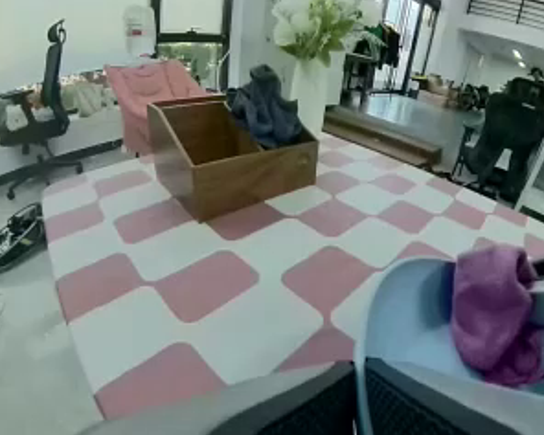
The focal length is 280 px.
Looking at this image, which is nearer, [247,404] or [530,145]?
[247,404]

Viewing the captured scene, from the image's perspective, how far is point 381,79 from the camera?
4621 millimetres

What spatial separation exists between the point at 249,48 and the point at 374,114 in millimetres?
1793

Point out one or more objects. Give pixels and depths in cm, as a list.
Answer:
- plate [412,312]: 13.3 cm

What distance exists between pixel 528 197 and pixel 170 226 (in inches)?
113.80

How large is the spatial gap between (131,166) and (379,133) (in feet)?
9.826

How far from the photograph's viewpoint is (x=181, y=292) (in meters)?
0.252

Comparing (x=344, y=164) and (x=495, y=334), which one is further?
(x=344, y=164)

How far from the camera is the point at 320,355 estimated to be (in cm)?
19.3

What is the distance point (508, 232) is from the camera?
1.055ft

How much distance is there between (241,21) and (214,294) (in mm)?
3477

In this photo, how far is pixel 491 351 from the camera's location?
119 millimetres

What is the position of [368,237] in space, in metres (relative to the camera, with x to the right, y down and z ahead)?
(0.114, 0.024, 0.317)

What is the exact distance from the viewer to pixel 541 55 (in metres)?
3.188

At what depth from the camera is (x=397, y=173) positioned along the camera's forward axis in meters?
0.488

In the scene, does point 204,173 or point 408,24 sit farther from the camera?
point 408,24

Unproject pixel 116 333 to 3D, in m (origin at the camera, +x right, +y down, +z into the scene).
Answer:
(-0.129, 0.090, 0.215)

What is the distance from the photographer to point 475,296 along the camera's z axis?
0.133m
